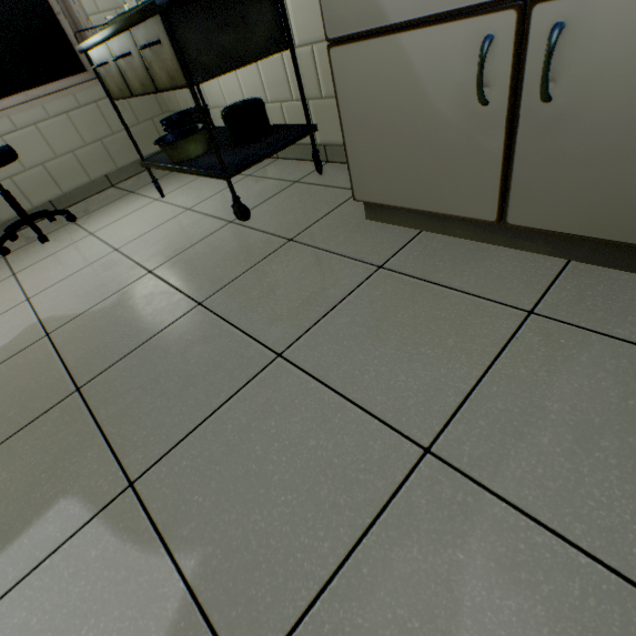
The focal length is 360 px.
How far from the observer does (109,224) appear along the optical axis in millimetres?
2396

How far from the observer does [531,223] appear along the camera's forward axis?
1.06 metres

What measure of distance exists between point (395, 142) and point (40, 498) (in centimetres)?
146

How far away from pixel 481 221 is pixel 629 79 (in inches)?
18.3

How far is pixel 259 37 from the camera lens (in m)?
1.62

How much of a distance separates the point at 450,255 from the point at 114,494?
1.21 metres

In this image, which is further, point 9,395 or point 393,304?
point 9,395

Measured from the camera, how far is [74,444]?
0.99 metres

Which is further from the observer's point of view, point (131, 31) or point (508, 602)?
point (131, 31)

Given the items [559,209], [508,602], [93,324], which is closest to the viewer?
[508,602]

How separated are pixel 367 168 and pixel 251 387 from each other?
0.92 meters

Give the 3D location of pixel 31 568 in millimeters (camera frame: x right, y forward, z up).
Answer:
(-627, 755, -549)

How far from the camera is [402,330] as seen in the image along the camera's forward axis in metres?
1.03

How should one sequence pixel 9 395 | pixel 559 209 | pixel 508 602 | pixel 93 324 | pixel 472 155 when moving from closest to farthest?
pixel 508 602
pixel 559 209
pixel 472 155
pixel 9 395
pixel 93 324

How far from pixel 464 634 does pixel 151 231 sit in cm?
223

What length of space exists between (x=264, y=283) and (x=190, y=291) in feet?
1.11

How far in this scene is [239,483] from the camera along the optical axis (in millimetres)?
795

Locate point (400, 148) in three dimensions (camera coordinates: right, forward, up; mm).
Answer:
(274, 1206, 569)

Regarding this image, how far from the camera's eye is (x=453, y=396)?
0.84 meters

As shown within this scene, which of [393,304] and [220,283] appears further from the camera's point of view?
[220,283]

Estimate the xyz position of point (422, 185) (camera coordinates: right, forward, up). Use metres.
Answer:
(0.36, 1.23, 0.45)

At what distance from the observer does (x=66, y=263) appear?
2.05 meters

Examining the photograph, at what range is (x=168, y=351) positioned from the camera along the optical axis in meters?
1.21
